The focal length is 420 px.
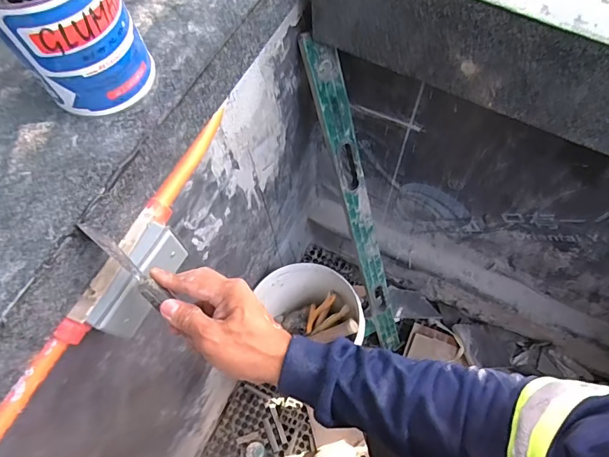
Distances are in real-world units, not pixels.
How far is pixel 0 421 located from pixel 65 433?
195mm

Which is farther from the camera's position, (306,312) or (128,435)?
(306,312)

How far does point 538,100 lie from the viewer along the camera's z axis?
0.534 meters

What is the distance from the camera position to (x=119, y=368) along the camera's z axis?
1.983 feet

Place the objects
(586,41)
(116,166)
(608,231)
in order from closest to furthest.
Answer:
(116,166) < (586,41) < (608,231)

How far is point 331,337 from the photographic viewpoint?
102.0 centimetres

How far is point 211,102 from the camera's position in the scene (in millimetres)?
483

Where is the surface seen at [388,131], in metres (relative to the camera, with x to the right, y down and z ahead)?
(0.175, -0.200, 0.847)

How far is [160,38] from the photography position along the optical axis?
45.7 cm

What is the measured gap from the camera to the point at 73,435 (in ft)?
1.925

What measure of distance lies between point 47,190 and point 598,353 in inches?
53.10

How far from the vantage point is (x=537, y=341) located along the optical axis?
124.7cm

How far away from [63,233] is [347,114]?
0.533 metres

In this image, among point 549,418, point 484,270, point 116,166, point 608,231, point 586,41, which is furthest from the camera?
point 484,270

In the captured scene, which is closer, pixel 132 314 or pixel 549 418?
pixel 549 418

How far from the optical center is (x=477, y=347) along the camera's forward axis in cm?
123.9

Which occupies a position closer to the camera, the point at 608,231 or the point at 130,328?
the point at 130,328

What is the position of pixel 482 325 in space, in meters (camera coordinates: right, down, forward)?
(0.580, 0.318, 1.306)

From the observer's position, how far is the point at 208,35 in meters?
0.455

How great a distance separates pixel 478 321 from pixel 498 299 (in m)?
0.210

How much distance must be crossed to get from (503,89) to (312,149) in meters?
0.543

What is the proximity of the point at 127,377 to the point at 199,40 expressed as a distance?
1.582ft

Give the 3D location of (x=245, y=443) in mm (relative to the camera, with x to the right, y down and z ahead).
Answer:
(-172, 638, 1256)
